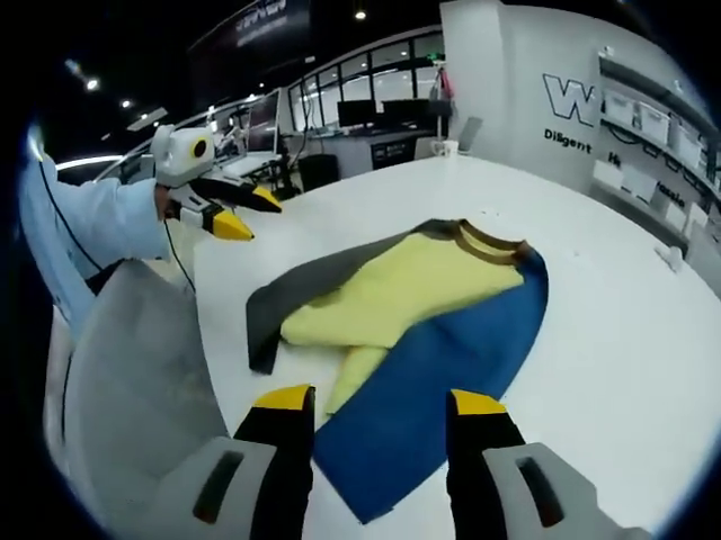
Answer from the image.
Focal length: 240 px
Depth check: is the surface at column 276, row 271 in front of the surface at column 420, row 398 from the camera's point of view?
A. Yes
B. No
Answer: B. No
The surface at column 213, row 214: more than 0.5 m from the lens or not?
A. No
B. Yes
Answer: A. No
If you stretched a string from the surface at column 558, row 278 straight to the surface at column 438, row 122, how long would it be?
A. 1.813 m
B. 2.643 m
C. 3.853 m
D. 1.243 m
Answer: B. 2.643 m
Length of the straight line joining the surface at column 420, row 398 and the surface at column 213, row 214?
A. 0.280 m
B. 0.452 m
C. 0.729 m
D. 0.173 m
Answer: A. 0.280 m
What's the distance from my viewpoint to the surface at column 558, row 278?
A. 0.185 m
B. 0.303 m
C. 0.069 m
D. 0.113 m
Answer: B. 0.303 m
